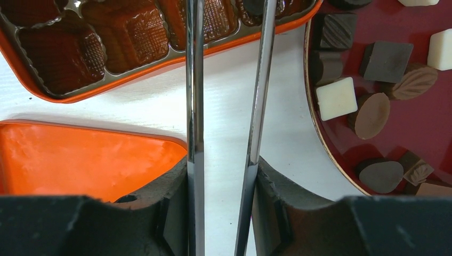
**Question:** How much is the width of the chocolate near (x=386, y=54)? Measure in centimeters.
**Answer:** About 3.0 centimeters, judging by the image.

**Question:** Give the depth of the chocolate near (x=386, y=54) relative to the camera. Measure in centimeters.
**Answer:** The camera is 16.0 centimeters from the chocolate near (x=386, y=54).

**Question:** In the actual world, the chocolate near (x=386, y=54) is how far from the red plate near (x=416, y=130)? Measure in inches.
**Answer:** Close to 3.2 inches.

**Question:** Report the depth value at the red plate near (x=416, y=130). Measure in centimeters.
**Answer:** Close to 19.3 centimeters.

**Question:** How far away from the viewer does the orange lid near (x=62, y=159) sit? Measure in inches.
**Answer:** Roughly 8.4 inches.

